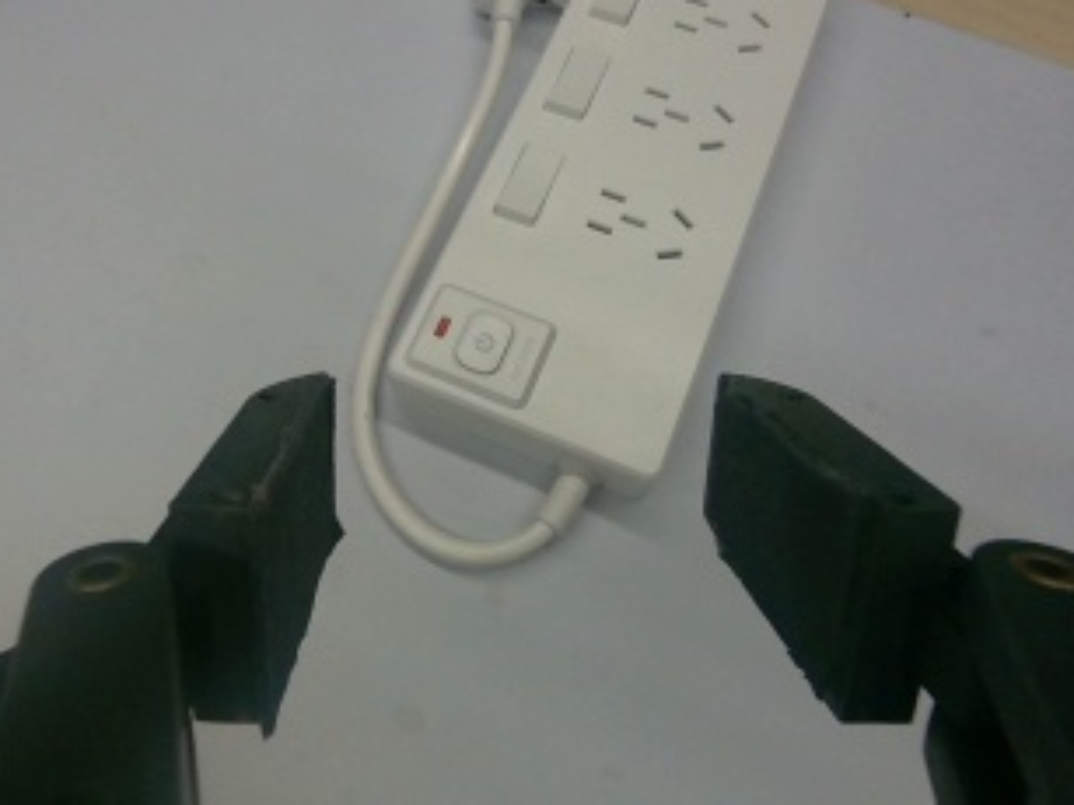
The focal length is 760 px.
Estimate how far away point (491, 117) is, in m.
0.284
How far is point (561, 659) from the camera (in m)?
0.220
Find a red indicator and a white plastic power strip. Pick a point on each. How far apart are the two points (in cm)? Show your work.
Red indicator: pixel (446, 327), depth ≈ 22.7 cm
White plastic power strip: pixel (624, 229), depth ≈ 23.8 cm
Difference across the image ≈ 6.4 cm
Depth difference = 23.8 − 22.7 = 1.1 cm
Straight-line distance = √(difference across the image² + depth difference²) = √(6.4² + 1.1²) = 6.5 cm
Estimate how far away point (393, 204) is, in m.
0.273
